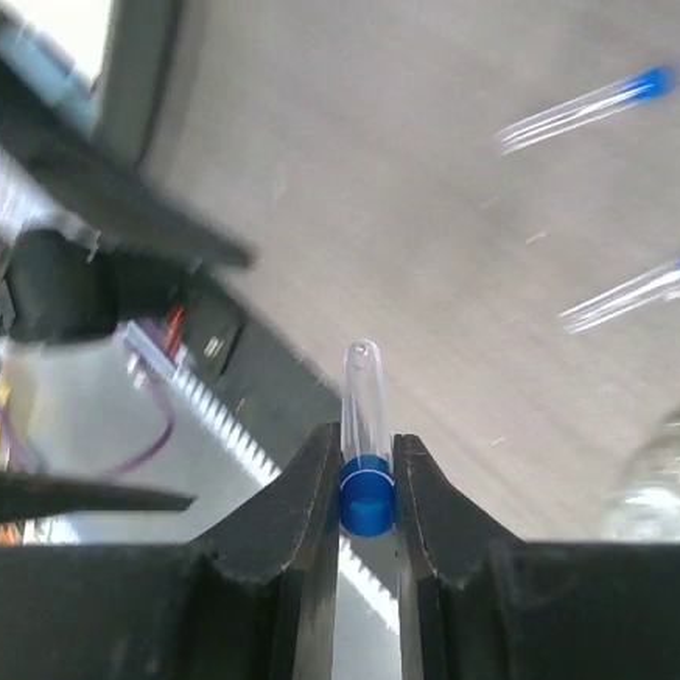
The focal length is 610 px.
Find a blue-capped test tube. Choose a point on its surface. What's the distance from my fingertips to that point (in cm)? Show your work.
Where the fingertips would meet: at (367, 446), depth ~ 14.9 cm
Blue-capped test tube: at (651, 84), depth ~ 28.7 cm
Forward = object depth - fingertip depth = 28.7 - 14.9 = 13.8 cm
Right of the fingertips ~ 13.2 cm
Down from the fingertips ~ -15.5 cm
Straight-line distance = sqrt(forward**2 + right**2 + down**2) = sqrt(13.8**2 + 13.2**2 + (-15.5)**2) = 24.6 cm
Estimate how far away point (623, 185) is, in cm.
30.4
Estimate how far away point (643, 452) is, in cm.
32.8
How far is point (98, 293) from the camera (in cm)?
45.2
